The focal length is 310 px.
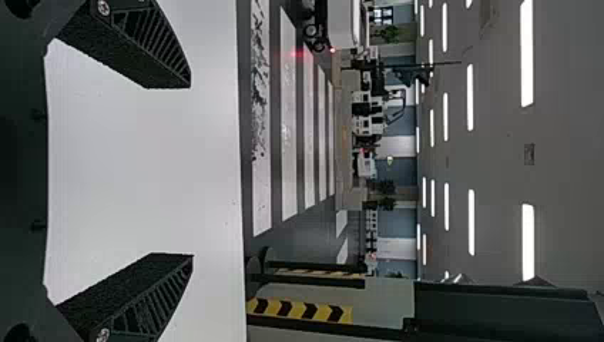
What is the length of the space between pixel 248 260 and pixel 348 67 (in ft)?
17.640

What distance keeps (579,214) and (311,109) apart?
125.83 inches

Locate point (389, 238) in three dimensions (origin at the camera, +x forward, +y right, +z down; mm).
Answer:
(12395, 3317, 2771)

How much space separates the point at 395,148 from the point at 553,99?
9.100 m

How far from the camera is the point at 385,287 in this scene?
267.6cm

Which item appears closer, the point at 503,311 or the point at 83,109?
the point at 83,109

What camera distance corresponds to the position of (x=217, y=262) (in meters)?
0.534

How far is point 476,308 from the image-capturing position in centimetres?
137.5

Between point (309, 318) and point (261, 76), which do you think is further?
point (261, 76)

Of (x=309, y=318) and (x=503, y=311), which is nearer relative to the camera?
(x=503, y=311)

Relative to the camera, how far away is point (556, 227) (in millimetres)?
3038

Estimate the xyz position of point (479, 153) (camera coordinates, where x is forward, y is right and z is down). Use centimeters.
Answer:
(550.7, 308.6, -29.5)

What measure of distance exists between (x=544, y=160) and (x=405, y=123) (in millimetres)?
8982

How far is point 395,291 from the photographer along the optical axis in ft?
8.494

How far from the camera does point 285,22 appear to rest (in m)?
3.355

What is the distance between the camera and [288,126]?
3444 mm

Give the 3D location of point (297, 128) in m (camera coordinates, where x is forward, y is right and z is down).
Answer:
(3.791, -0.120, -0.498)

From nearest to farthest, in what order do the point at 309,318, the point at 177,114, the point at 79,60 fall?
the point at 79,60, the point at 177,114, the point at 309,318

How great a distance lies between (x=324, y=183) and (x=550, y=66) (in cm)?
341.4

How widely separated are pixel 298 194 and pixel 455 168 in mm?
5091

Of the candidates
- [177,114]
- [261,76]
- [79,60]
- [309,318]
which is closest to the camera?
[79,60]

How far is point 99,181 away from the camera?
31.9 centimetres

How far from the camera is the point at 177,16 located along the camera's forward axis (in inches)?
17.34
